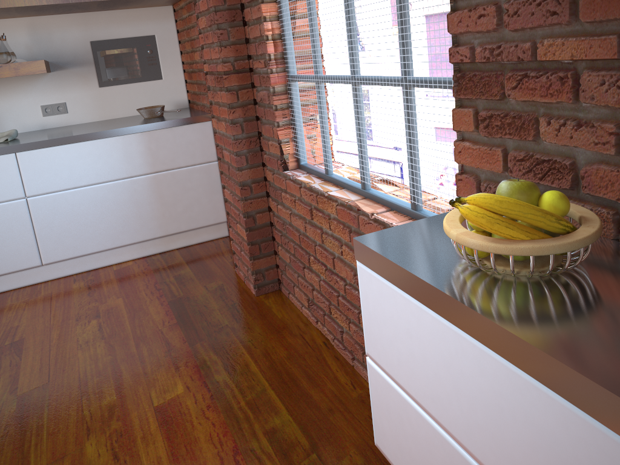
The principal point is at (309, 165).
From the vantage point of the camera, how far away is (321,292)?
7.52 feet

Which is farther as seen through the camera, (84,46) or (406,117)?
(84,46)

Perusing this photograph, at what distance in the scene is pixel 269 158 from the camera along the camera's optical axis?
8.38 ft

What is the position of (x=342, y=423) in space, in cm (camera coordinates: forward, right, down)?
(178, 11, 86)

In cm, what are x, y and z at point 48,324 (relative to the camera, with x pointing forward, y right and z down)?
(273, -134, 81)

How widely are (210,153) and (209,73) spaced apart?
0.85 meters

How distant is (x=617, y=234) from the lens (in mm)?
899

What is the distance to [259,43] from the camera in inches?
93.5

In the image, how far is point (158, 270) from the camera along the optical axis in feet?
10.7

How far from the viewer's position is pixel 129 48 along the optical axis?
393cm

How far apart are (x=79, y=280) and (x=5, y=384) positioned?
1.05m

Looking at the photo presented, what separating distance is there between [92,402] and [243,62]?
158cm

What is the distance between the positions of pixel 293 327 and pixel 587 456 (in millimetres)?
1913

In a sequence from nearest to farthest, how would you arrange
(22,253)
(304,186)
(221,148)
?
(304,186) < (221,148) < (22,253)

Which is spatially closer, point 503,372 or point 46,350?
point 503,372

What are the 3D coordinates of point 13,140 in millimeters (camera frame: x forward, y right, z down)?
(3337, -1860, -159)

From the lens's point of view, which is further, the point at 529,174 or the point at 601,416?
the point at 529,174

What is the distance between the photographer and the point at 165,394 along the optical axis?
205 cm

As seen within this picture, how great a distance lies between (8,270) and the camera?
318 cm

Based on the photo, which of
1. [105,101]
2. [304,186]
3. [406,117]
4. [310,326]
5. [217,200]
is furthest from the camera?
[105,101]

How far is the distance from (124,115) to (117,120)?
222 millimetres

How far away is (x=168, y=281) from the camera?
3.08 metres

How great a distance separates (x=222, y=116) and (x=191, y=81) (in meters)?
1.44
